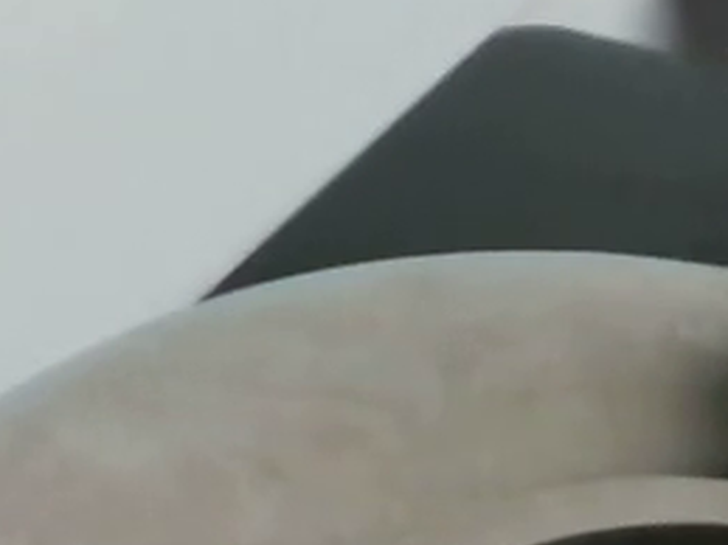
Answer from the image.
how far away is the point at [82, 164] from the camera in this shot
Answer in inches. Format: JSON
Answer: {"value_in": 18.4}
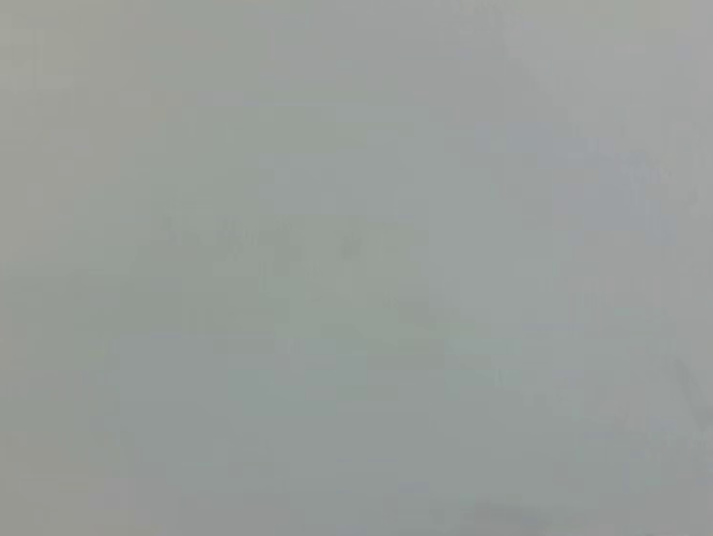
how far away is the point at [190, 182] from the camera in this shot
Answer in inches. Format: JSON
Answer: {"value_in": 24.3}
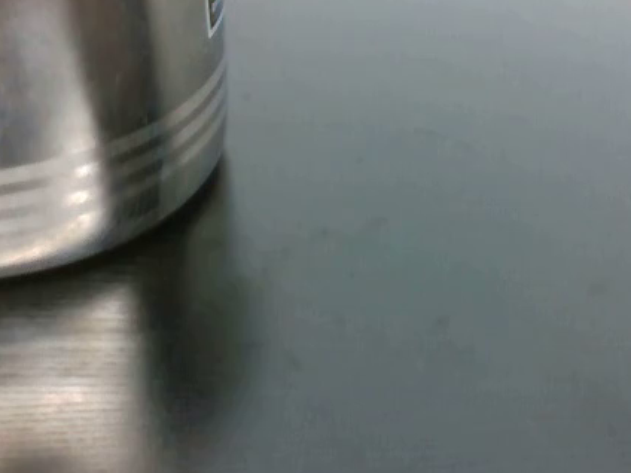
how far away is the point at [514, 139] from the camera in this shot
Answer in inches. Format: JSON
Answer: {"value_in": 17.4}
